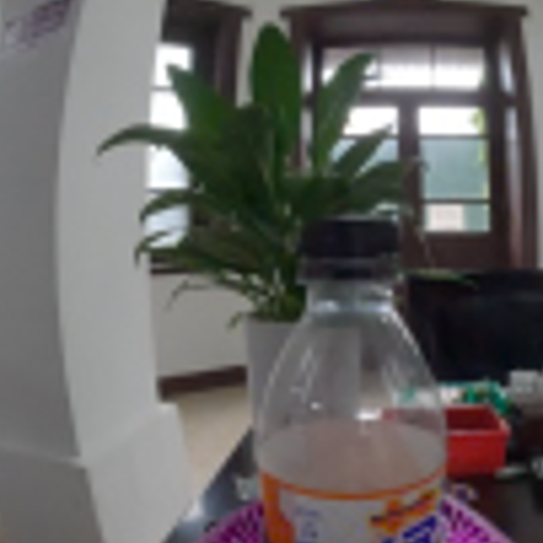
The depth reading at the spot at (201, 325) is 3.7 m.
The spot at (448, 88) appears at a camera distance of 3.6 m.
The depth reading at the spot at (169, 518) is 1.5 m.
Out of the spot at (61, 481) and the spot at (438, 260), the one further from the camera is the spot at (438, 260).
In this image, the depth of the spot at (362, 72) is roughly 0.5 m.
